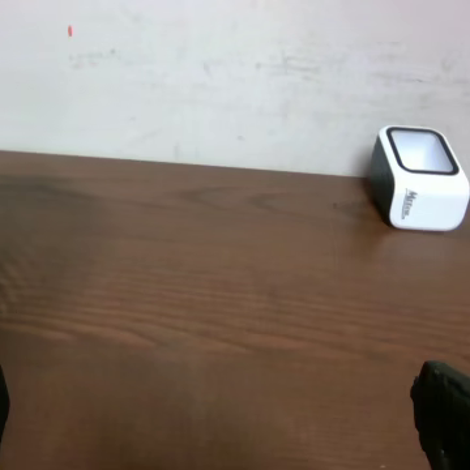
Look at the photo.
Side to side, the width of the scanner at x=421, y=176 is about 120 mm.
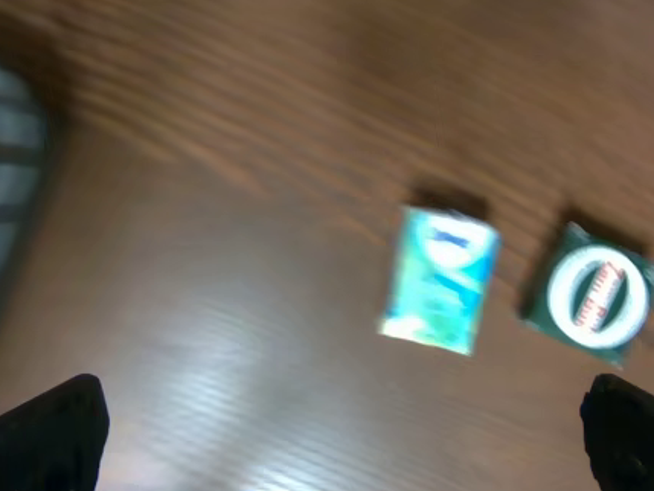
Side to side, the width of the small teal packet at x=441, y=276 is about 55 mm.
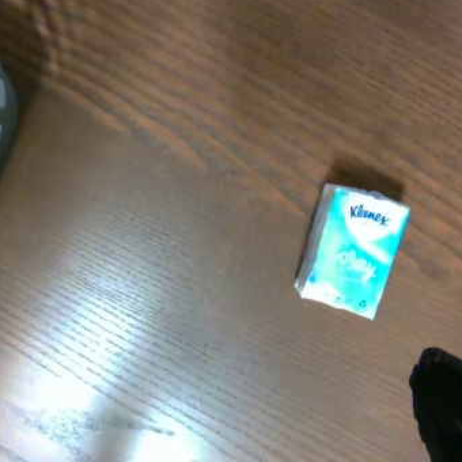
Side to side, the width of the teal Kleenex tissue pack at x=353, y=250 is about 55 mm.
